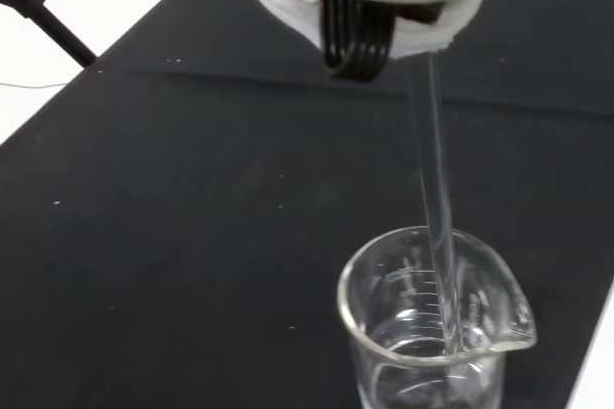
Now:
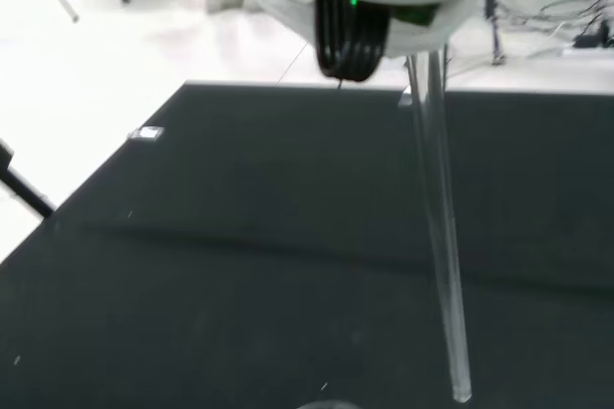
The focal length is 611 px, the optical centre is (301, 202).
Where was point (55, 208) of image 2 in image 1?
[98, 53]
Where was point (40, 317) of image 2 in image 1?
[83, 160]
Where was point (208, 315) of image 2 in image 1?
[267, 161]
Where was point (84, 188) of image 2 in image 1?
[130, 35]
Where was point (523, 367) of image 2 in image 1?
out of view
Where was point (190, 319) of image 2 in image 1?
[246, 165]
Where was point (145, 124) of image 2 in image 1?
out of view
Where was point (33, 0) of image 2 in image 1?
out of view
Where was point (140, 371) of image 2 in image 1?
[192, 216]
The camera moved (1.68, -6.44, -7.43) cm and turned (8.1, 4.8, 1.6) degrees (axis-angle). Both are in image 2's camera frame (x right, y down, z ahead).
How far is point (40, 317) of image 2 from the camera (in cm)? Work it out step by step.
Same point in image 1: (83, 160)
Lens distortion: small
Corrected for the turn = (83, 160) rotated by (-8.1, -4.8, -1.6) degrees = (23, 254)
Disparity in y = 254 − 317 = -63 px
Pixels from centre = 254 − 202 = 52 px
Depth = (focal length × move down − pixels from centre × move ahead) / disparity = (611 × (-6.44) − 52 × (-7.43)) / (-63) = (-3934.84 − (-386.36)) / (-63) = -3548.48 / (-63) = 56.3 cm
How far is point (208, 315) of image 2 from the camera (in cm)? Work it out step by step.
Same point in image 1: (267, 161)
Lens distortion: small
Corrected for the turn = (267, 161) rotated by (-8.1, -4.8, -1.6) degrees = (215, 249)
Disparity in y = 249 − 315 = -66 px
Pixels from centre = 249 − 202 = 47 px
Depth = (focal length × move down − pixels from centre × move ahead) / disparity = (611 × (-6.44) − 47 × (-7.43)) / (-66) = (-3934.84 − (-349.21)) / (-66) = -3585.63 / (-66) = 54.3 cm
